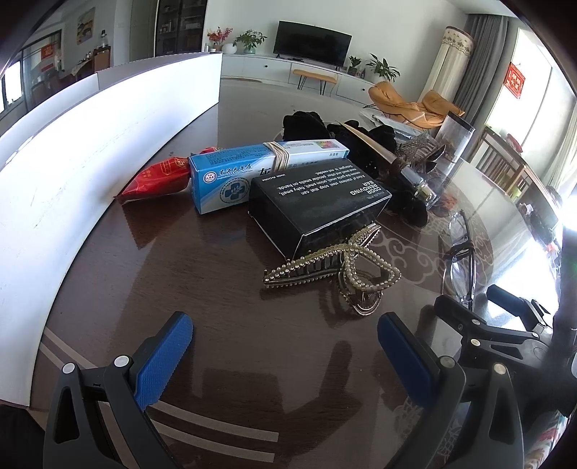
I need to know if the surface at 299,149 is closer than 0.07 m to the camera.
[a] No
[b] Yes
a
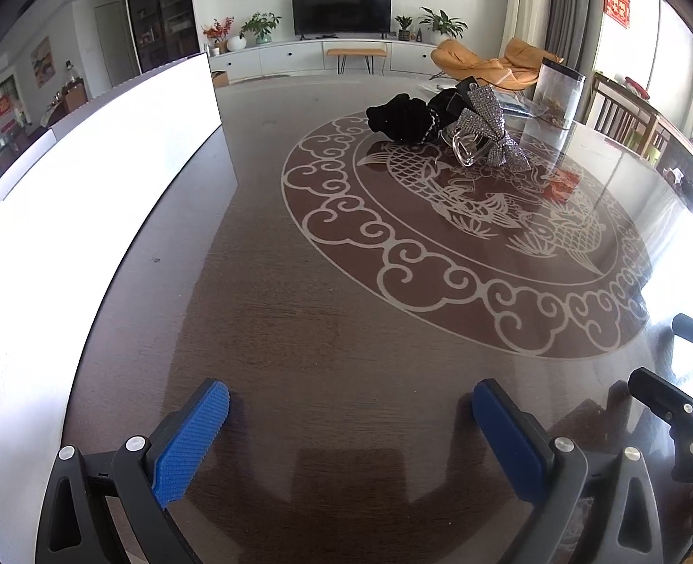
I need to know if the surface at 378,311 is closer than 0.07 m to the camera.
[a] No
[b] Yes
a
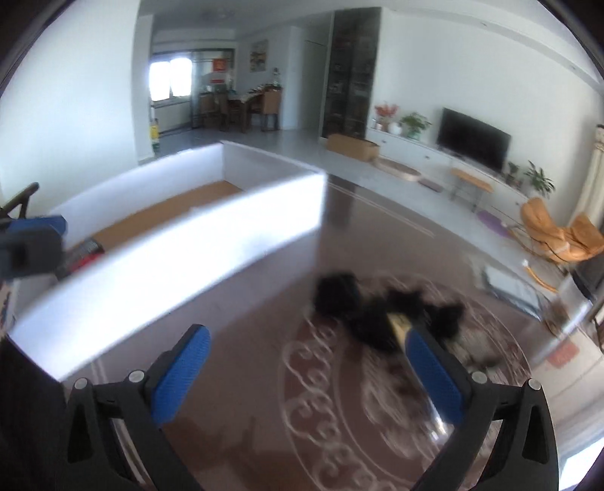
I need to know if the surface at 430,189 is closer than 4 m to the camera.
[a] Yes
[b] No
a
